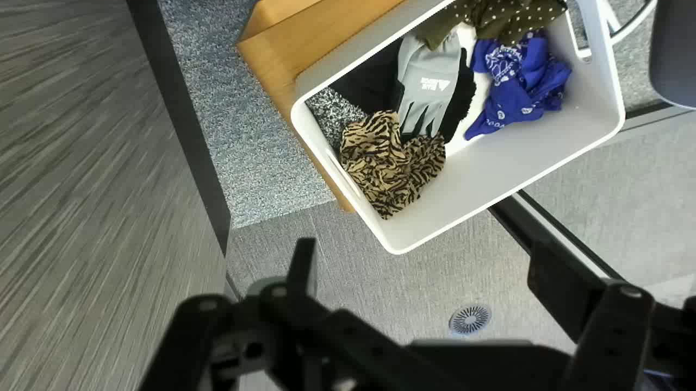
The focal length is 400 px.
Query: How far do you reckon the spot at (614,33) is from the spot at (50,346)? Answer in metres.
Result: 1.438
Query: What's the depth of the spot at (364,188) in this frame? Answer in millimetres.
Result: 662
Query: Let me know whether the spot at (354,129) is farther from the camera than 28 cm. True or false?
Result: true
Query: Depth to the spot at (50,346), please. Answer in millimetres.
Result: 457
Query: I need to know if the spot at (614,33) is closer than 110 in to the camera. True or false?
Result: true
